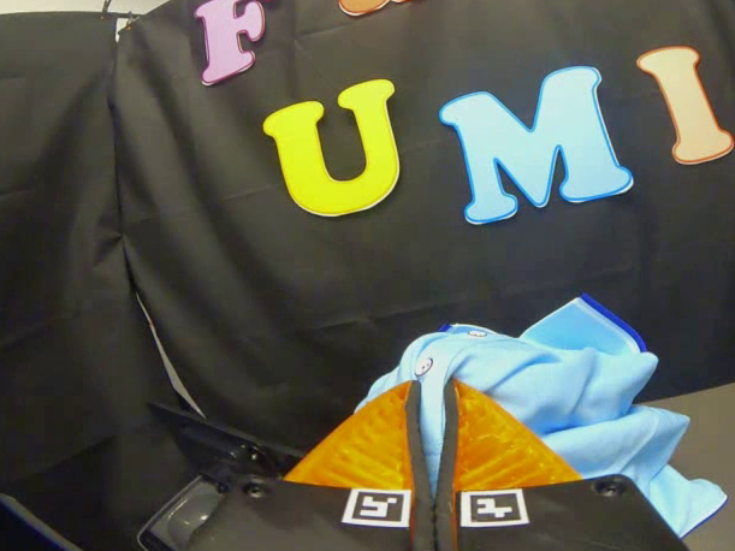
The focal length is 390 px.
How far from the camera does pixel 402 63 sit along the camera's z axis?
2.350ft

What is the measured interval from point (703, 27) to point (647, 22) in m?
0.166

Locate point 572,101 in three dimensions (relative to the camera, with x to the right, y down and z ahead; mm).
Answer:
(399, -391, 616)

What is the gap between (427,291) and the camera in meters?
0.833

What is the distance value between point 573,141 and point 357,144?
1.500ft

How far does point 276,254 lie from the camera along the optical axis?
0.885 m

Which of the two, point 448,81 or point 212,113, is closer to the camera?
point 448,81

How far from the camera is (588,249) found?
2.282ft

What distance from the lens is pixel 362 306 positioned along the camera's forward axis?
87.5 centimetres

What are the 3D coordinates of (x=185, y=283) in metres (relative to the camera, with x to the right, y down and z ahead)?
(-0.467, 0.039, 0.914)

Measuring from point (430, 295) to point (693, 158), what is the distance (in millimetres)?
678

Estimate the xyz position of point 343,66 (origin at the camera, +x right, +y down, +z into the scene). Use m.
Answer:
(-0.075, -0.529, 0.753)

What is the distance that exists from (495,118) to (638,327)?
2.015ft

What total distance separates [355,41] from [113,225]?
82.0cm

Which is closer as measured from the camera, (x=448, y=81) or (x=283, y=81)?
(x=448, y=81)

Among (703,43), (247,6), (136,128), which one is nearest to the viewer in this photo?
(703,43)

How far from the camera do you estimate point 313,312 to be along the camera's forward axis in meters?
0.898

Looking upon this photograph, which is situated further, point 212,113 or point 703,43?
point 212,113

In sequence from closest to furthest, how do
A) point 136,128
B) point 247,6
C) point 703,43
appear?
point 703,43
point 247,6
point 136,128

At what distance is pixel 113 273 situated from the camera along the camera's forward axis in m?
0.859

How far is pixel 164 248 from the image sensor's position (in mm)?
902

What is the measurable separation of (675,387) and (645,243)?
0.457 m

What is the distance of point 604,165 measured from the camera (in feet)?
2.074
